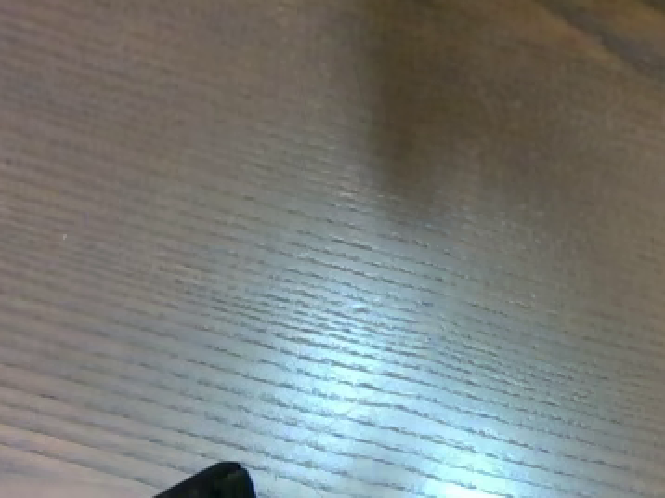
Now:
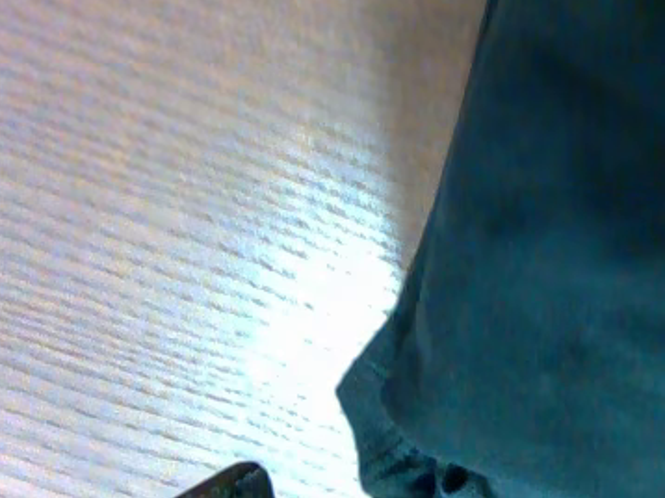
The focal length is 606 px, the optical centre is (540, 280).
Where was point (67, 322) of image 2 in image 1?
[301, 309]
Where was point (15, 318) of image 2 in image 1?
[263, 311]
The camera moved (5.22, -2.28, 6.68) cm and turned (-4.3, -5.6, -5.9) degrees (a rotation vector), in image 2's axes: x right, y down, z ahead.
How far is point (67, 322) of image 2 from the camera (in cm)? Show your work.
In image 1: (301, 309)
Lens distortion: too large to triangulate
Depth ≈ 14.1 cm
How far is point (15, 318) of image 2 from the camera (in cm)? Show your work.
In image 1: (263, 311)
Lens distortion: too large to triangulate
Depth ≈ 14.1 cm
